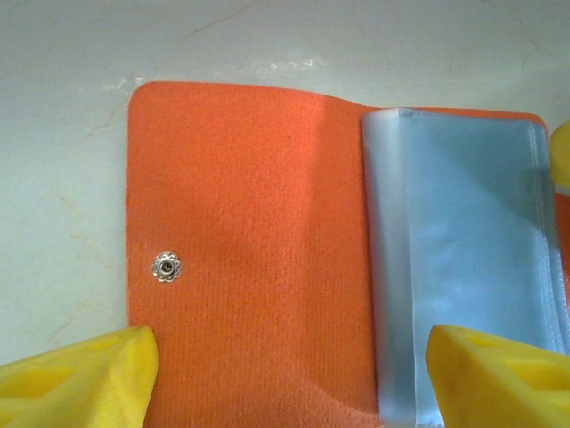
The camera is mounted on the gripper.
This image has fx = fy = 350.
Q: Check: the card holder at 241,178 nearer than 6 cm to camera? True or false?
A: false
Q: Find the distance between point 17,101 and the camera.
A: Maybe 10.3 cm.
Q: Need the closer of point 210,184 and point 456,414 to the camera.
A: Point 456,414 is in front.
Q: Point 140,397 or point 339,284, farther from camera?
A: Point 339,284 is the more distant one.
